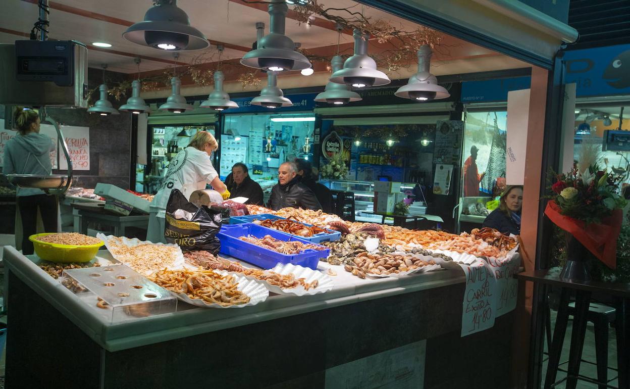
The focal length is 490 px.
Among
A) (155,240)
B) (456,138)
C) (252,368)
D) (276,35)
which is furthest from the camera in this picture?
(456,138)

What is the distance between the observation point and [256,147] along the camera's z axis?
413 inches

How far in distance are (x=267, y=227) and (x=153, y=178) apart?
8.64m

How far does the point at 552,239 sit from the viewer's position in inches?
165

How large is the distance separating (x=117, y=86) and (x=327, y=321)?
32.7 ft

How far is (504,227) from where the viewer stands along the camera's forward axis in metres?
5.59

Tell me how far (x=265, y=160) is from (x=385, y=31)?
5603mm

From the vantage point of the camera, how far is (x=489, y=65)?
639 centimetres

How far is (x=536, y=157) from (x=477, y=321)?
56.5 inches

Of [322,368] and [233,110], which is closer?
[322,368]

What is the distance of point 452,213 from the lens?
23.7 feet

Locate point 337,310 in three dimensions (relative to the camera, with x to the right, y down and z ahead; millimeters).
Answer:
(137, 694, 2910)

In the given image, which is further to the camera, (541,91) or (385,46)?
(385,46)

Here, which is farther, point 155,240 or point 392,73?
point 392,73

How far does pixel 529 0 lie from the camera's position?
144 inches

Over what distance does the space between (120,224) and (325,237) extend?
3493 mm

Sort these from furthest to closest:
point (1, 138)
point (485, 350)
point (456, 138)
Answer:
point (1, 138)
point (456, 138)
point (485, 350)

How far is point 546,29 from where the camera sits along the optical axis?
3820 mm

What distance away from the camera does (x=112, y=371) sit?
6.70 feet

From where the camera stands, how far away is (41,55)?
3438 millimetres

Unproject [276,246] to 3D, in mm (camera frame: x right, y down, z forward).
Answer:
(-271, 371, 3469)

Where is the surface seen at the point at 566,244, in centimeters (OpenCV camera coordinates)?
(191, 38, 370)

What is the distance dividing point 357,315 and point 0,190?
867 cm
